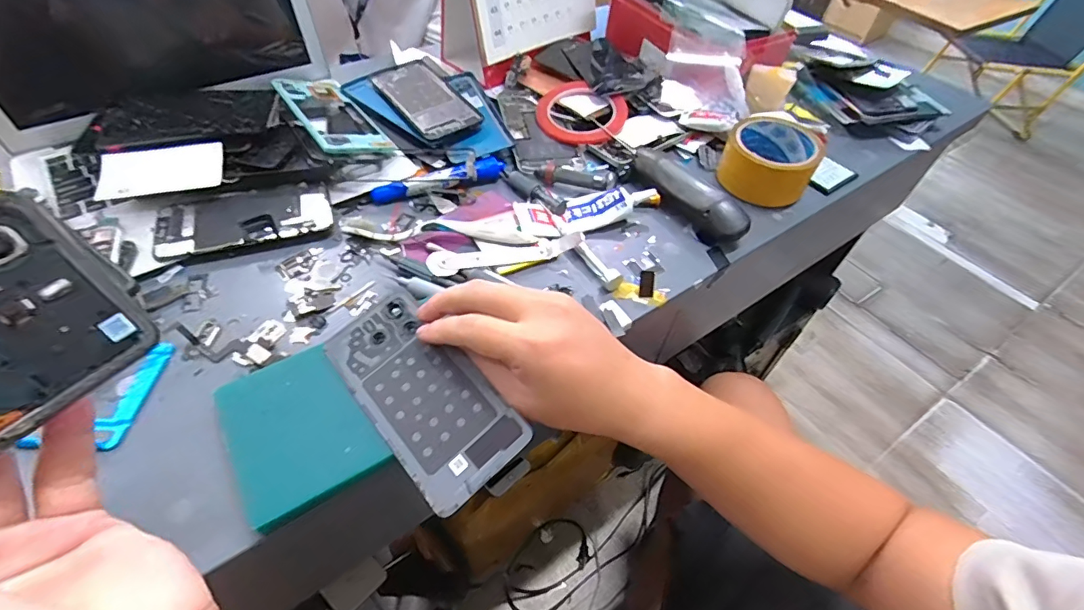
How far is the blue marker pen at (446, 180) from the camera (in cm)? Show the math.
Opposite edges: (371, 200), (506, 165)
Physical span across the view ≈ 14.0 cm
Span in pixels = √((506 - 371)² + (200 - 165)²) = 139 px
Focal length ≈ 480 px
Depth = focal length × physical span / span in pixels = 480 × 14.0 / 139 = 48.3 cm
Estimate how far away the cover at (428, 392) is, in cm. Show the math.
Opposite edges: (348, 325), (489, 480)
Physical span across the view ≈ 14.2 cm
Span in pixels = √((489 - 348)² + (480 - 325)²) = 210 px
Depth = focal length × physical span / span in pixels = 480 × 14.2 / 210 = 32.5 cm
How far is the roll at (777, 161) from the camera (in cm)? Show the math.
Opposite edges: (727, 134), (818, 166)
Physical span across the view ≈ 10.4 cm
Span in pixels = √((818 - 727)² + (166 - 134)²) = 96 px
Depth = focal length × physical span / span in pixels = 480 × 10.4 / 96 = 52.0 cm
